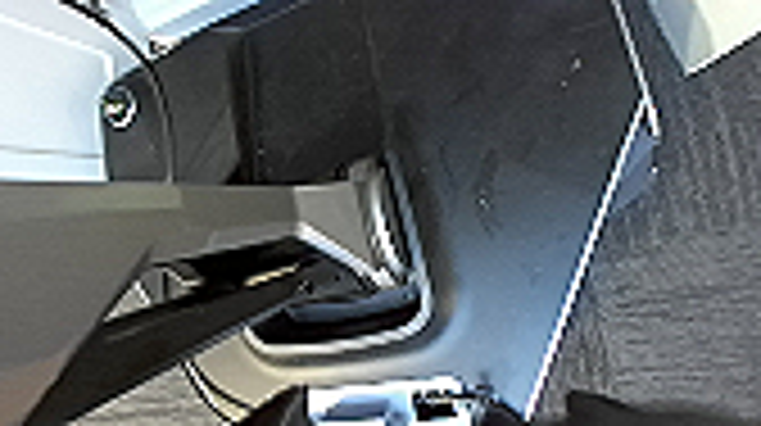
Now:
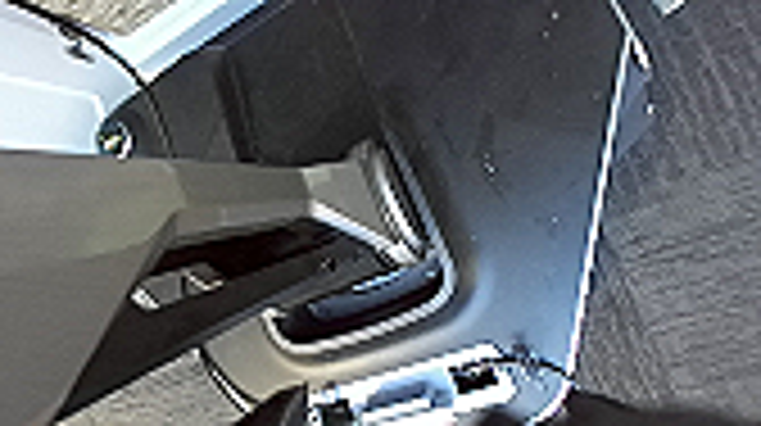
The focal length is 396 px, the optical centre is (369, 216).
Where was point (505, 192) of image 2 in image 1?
[495, 232]
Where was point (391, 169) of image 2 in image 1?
[387, 191]
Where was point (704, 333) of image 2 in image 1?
[667, 390]
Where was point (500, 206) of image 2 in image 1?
[488, 245]
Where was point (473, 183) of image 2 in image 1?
[465, 216]
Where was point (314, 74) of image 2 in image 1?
[328, 76]
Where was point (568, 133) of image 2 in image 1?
[567, 186]
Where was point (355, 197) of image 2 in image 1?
[344, 220]
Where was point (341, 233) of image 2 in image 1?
[325, 256]
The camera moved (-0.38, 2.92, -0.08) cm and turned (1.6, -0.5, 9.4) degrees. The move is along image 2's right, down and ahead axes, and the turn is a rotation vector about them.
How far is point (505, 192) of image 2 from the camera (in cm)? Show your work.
In image 1: (495, 232)
Lens distortion: small
Without the rotation = (495, 232) rotated by (-1.6, 0.5, -9.4) degrees = (501, 222)
Disparity in y = 222 - 192 = 30 px
Pixels from centre = 222 - 216 = 6 px
Depth = (focal length · move down - pixels from centre · move ahead) / disparity = (396 · 2.92 - 6 · (-0.08)) / 30 = (1156.32 - (-0.48)) / 30 = 1156.8 / 30 = 38.6 cm
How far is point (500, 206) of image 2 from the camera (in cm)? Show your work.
In image 1: (488, 245)
Lens distortion: small
Without the rotation = (488, 245) rotated by (-1.6, 0.5, -9.4) degrees = (496, 236)
Disparity in y = 236 - 206 = 30 px
Pixels from centre = 236 - 216 = 20 px
Depth = (focal length · move down - pixels from centre · move ahead) / disparity = (396 · 2.92 - 20 · (-0.08)) / 30 = (1156.32 - (-1.6)) / 30 = 1157.92 / 30 = 38.6 cm
